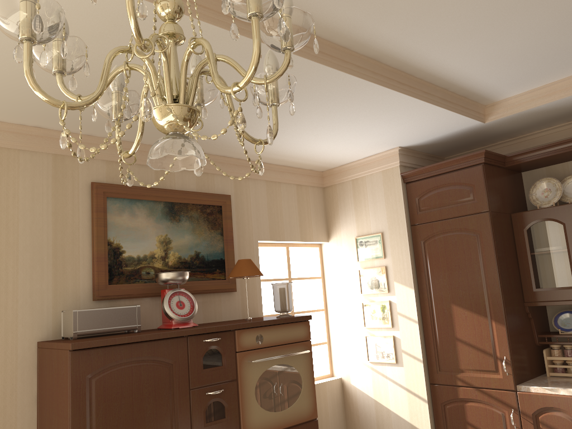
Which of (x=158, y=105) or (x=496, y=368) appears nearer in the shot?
(x=158, y=105)

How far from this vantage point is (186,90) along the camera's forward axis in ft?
3.16

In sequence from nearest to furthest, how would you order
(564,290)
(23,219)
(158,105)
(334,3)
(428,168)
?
(158,105) → (334,3) → (23,219) → (564,290) → (428,168)

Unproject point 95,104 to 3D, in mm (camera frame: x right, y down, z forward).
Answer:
(-392, -226, 1017)

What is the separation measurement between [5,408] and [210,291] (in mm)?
1300

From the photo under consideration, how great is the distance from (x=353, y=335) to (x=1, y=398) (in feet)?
8.03

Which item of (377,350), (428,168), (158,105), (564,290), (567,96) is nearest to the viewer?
(158,105)

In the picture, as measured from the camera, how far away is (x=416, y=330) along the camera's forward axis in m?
3.51

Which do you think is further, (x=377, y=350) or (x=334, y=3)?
(x=377, y=350)

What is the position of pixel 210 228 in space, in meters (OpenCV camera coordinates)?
(-0.52, 0.10, 3.39)

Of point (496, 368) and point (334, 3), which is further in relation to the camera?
point (496, 368)

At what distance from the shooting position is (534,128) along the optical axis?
3474 millimetres

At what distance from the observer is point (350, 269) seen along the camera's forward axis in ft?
13.1

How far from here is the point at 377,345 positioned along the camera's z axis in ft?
12.3

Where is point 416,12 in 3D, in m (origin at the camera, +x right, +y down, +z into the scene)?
(0.54, -0.84, 2.07)

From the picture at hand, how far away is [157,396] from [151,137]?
4.91 feet

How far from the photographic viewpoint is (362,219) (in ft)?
12.9

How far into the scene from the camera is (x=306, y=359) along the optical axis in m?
3.14

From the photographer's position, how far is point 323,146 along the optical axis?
3484 millimetres

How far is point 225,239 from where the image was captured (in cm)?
344

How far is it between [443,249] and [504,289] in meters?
0.47

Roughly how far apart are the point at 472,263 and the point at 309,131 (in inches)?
54.2

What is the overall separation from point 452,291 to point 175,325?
1848 millimetres
